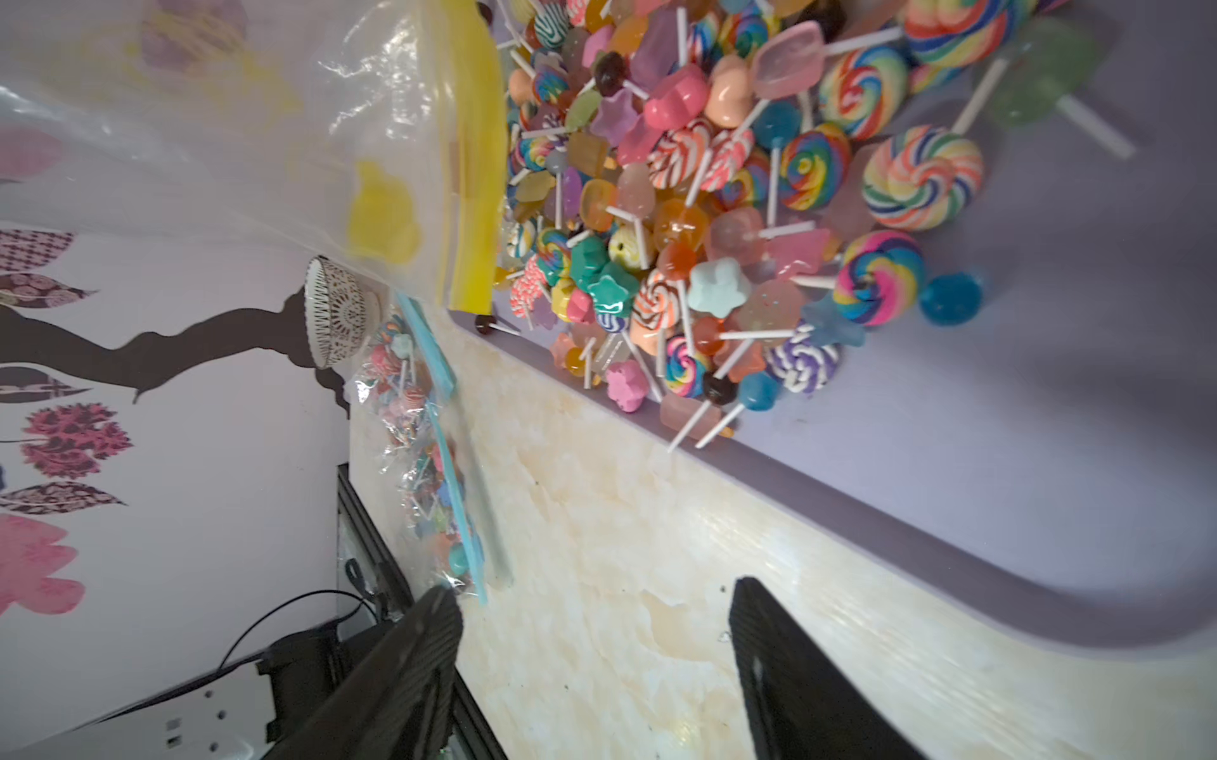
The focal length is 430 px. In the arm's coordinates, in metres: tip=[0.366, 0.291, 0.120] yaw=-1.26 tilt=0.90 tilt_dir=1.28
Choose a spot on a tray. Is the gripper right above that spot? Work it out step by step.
Tray: pixel (1054, 460)
Where the gripper would land: (777, 514)
Gap right in the image ≈ 0.070 m
Gap up in the image ≈ 0.028 m
Image right, in the arm's axes = (cos(yaw), sin(yaw)) = (cos(-1.26), sin(-1.26)) = (0.306, -0.952)
Image up, in the arm's axes = (-sin(yaw), cos(yaw)) = (0.952, 0.306)
Move = gap right · image right + gap up · image up = 0.070 · (0.306, -0.952) + 0.028 · (0.952, 0.306) = (0.048, -0.058) m
Target = tip + move = (0.366, 0.291) + (0.048, -0.058) = (0.414, 0.233) m
Distance to move = √(0.048² + (-0.058)²) = 0.075 m
Lined up (within 0.02 m)? 0.075 ≥ 0.02, so no
